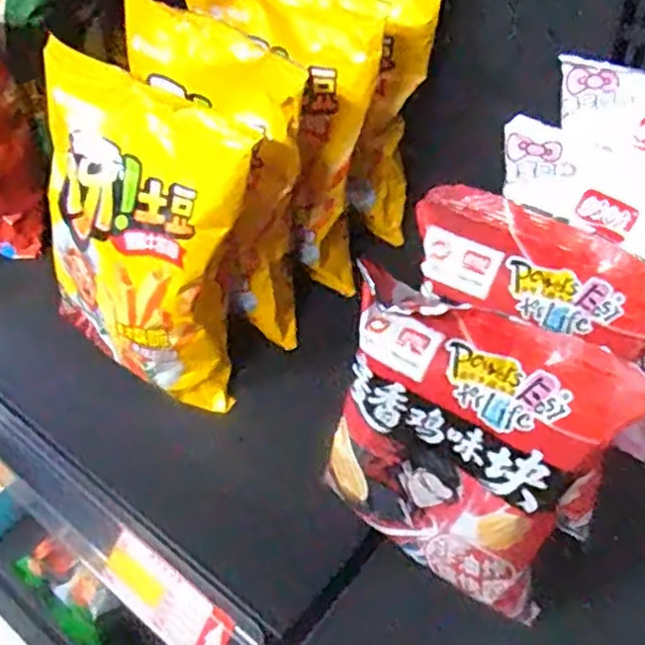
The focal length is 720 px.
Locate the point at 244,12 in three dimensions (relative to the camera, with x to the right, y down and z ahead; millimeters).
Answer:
(-50, -201, 471)

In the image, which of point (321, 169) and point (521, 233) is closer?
point (521, 233)

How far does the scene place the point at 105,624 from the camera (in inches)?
26.02

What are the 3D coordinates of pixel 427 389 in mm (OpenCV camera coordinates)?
(44, 28, 300)

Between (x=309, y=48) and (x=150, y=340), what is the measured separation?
0.203 metres

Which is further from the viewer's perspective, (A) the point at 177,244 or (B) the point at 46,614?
(B) the point at 46,614

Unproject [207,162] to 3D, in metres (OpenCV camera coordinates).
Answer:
(-0.059, -0.082, 0.373)

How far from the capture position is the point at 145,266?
0.406 m

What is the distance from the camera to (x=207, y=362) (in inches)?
17.63

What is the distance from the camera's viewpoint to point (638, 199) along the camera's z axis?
1.167 feet

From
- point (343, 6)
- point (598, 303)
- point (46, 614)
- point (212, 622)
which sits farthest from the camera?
point (46, 614)

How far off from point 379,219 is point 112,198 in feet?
0.702

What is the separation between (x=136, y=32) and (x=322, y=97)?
0.392ft

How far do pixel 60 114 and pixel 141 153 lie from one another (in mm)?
64

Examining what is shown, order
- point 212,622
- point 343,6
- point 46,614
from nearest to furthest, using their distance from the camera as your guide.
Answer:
point 212,622, point 343,6, point 46,614

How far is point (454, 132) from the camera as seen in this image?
0.501 m

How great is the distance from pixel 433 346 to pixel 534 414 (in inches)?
1.91

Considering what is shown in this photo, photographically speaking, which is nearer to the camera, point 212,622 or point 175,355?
point 212,622

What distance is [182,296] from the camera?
407 mm

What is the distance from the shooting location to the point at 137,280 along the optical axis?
0.414 meters

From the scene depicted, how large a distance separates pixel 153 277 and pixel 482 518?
0.219 meters

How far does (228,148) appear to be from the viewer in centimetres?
36.6

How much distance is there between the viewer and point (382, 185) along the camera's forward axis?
0.533m
